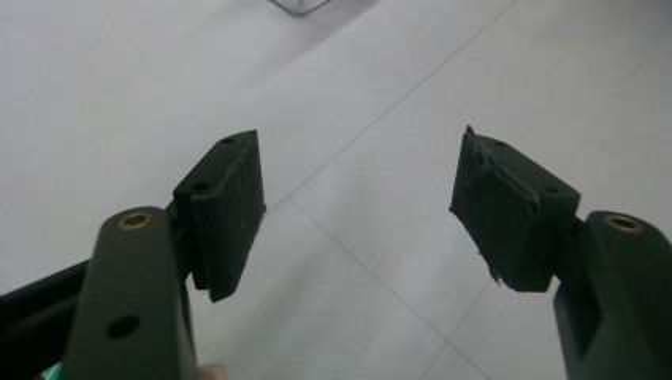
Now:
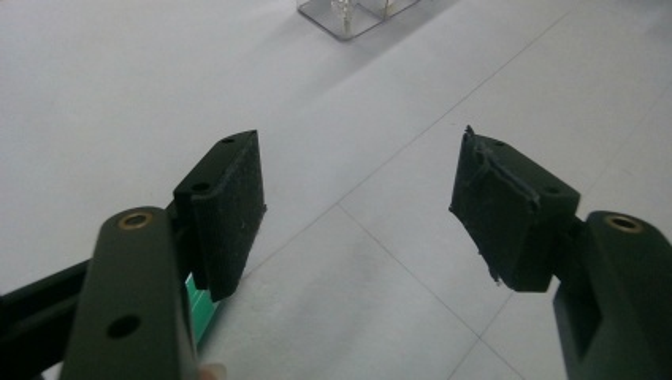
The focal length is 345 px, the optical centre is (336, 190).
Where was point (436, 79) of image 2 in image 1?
[400, 55]
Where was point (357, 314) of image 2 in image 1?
[310, 323]
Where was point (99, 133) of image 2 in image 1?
[11, 129]
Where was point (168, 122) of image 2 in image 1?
[96, 114]
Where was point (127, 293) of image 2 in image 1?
on the gripper
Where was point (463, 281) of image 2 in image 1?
[429, 278]
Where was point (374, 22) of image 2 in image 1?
out of view
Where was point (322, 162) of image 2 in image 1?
[272, 151]
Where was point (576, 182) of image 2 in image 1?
[553, 162]
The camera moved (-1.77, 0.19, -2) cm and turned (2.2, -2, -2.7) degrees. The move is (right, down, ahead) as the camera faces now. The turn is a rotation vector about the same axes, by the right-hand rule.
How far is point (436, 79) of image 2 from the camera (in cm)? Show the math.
Match in image 1: (400, 55)
Lens distortion: small
Corrected for the turn = (400, 55) rotated by (-2.2, 2, 2.7) degrees = (418, 73)
Parallax in x = 418 − 436 = -18 px
Pixels from centre = 418 − 336 = 82 px
Depth = (focal length × move right − pixels from centre × move ahead) ÷ parallax = (345 × (-1.77) − 82 × (-2)) ÷ (-18) = (-610.65 − (-164)) ÷ (-18) = -446.65 ÷ (-18) = 24.8 cm
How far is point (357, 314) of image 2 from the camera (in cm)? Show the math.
Match in image 1: (310, 323)
Lens distortion: small
Corrected for the turn = (310, 323) rotated by (-2.2, 2, 2.7) degrees = (315, 337)
Parallax in x = 315 − 357 = -42 px
Pixels from centre = 315 − 336 = -21 px
Depth = (focal length × move right − pixels from centre × move ahead) ÷ parallax = (345 × (-1.77) − (-21) × (-2)) ÷ (-42) = (-610.65 − 42) ÷ (-42) = -652.65 ÷ (-42) = 15.5 cm
